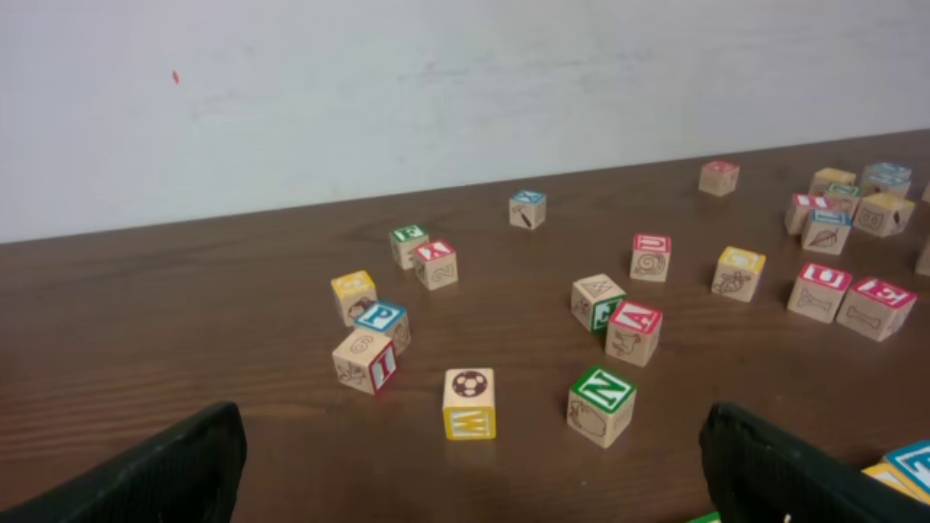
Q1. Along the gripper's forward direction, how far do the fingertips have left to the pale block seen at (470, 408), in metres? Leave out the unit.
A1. 0.135

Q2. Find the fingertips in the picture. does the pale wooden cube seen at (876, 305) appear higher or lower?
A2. higher

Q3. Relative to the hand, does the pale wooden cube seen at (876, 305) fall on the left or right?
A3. right

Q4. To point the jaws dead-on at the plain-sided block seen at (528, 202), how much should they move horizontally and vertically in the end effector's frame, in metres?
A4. 0.062 to the right, 0.090 down

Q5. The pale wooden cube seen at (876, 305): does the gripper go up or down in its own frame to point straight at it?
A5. down

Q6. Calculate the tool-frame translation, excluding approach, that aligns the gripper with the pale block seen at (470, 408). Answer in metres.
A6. 0.001 to the right, 0.122 down

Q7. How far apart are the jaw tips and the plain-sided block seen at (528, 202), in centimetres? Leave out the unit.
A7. 41.7

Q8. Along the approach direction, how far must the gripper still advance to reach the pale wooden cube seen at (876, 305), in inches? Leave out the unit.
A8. 8.3

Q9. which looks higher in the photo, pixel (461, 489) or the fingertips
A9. the fingertips

